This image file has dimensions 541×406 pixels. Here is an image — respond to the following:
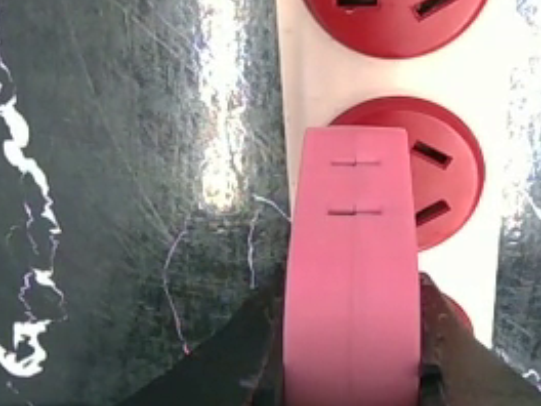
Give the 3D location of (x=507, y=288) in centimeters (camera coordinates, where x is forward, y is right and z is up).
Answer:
(21.1, 6.4, -2.3)

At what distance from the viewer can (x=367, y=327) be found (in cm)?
10.0

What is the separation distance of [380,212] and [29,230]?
0.127 meters

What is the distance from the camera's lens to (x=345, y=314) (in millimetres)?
101

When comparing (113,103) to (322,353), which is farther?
(113,103)

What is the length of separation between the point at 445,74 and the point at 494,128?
18 millimetres

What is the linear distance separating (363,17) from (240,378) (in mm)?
80

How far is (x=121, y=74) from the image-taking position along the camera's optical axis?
192 mm

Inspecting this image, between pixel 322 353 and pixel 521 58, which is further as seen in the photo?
pixel 521 58

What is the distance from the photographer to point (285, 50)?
159mm

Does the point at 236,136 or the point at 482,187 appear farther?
the point at 236,136

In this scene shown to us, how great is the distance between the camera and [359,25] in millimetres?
149

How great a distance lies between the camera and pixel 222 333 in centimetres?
11.1

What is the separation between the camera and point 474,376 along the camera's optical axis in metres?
0.092

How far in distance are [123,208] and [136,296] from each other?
28 mm

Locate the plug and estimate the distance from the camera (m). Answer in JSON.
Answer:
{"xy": [353, 306], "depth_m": 0.102}

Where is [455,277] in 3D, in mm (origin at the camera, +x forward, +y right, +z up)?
(186, 44, -18)

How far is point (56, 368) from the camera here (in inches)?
9.43
